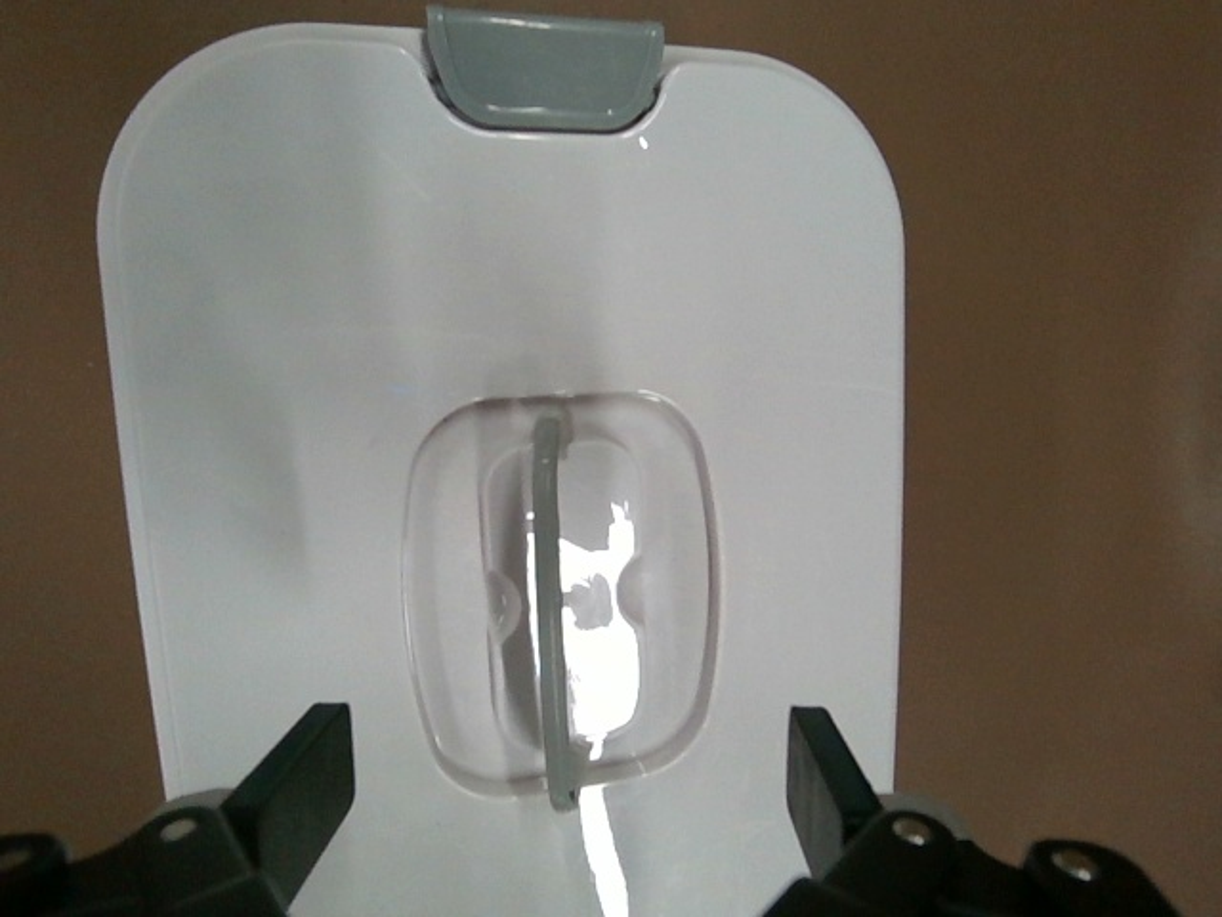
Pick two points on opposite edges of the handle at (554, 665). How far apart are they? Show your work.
True span ≈ 12.8 cm
Opposite edges: (544, 413), (561, 810)
Apparent span = √((561 - 544)² + (810 - 413)²) = 397 px
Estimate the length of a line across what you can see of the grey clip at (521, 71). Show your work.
True span ≈ 6.1 cm
Opposite edges: (433, 64), (656, 82)
Apparent span = √((656 - 433)² + (82 - 64)²) = 224 px
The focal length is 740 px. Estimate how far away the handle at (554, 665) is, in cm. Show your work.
Depth = focal length · true span / apparent span = 740 · 12.8 / 397 = 23.9 cm
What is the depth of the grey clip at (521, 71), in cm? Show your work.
Depth = focal length · true span / apparent span = 740 · 6.1 / 224 = 20.2 cm
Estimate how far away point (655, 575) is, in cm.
23.7
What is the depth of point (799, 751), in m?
0.14
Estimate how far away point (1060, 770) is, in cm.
48.3
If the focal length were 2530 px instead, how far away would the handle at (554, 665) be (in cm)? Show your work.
Depth = focal length · true span / apparent span = 2530 · 12.8 / 397 = 81.6 cm
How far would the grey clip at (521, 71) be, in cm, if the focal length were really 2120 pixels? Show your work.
Depth = focal length · true span / apparent span = 2120 · 6.1 / 224 = 57.7 cm
